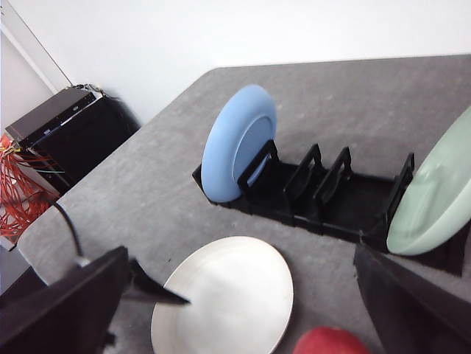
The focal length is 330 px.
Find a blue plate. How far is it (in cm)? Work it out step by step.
Pixel: (244, 125)
Endpoints: (206, 194), (266, 92)
Apparent size = √((266 − 206)² + (194 − 92)²) = 118 px
Real size ≈ 18.2 cm
Depth = focal length × real size ÷ apparent size = 330 × 18.2 ÷ 118 = 50.9 cm
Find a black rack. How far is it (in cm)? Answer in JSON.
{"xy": [337, 202], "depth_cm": 50.1}
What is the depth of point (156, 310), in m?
0.472
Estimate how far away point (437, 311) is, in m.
0.079
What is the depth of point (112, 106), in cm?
176.3
